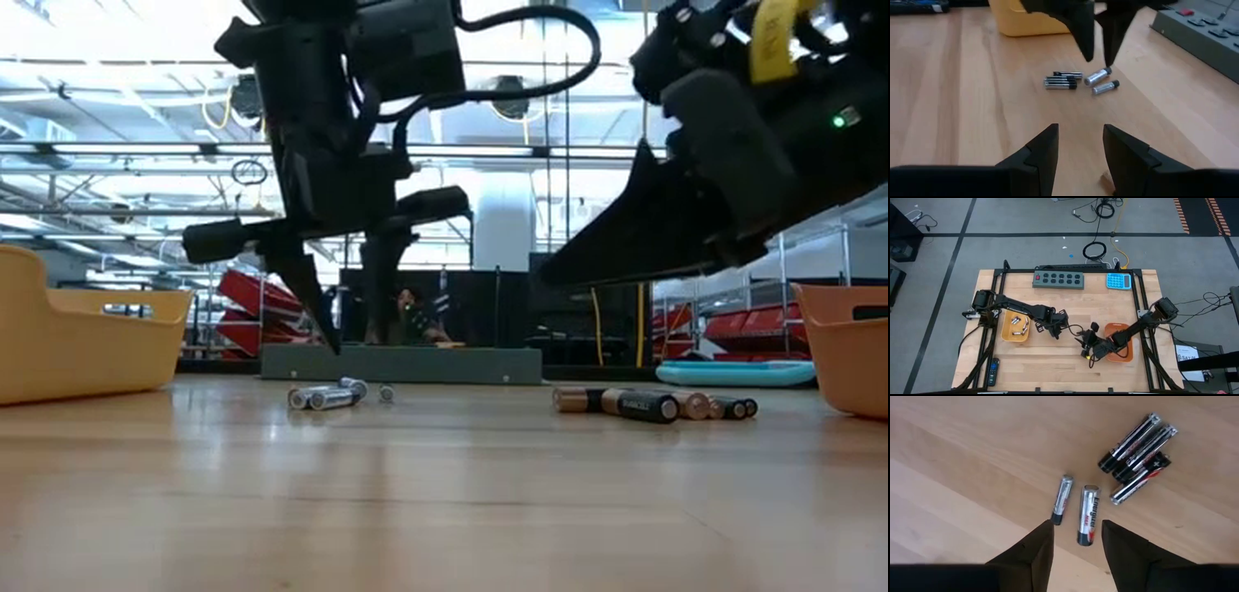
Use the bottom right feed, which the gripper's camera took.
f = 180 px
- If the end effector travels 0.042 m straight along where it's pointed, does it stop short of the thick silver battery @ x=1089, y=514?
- nope
